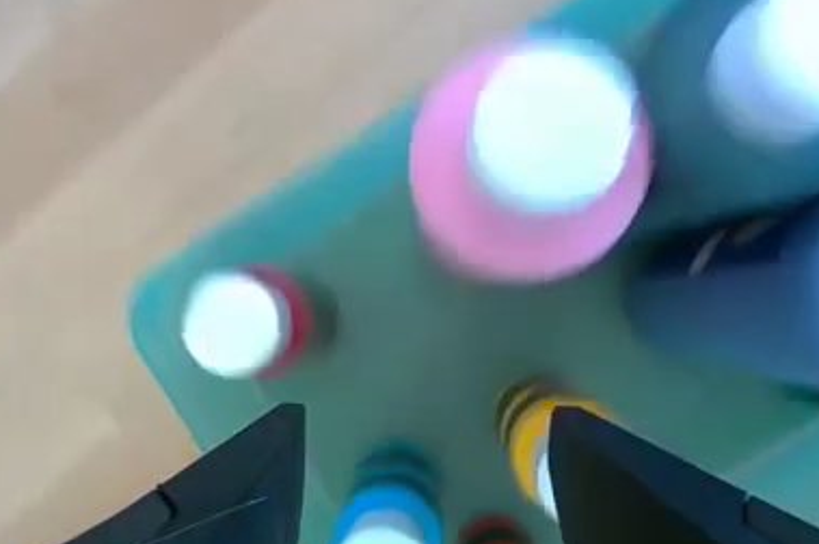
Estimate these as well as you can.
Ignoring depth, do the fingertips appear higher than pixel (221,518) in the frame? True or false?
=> True.
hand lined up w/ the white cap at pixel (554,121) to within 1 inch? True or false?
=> False.
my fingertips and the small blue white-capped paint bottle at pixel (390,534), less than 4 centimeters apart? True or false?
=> False.
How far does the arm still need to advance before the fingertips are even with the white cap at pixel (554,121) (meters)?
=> 0.025 meters in the pointing direction.
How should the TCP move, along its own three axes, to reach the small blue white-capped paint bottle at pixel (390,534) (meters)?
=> It's 0.003 meters to the left, 0.062 meters down and 0.057 meters forward in the gripper's frame.
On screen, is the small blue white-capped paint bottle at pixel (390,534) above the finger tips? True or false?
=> False.
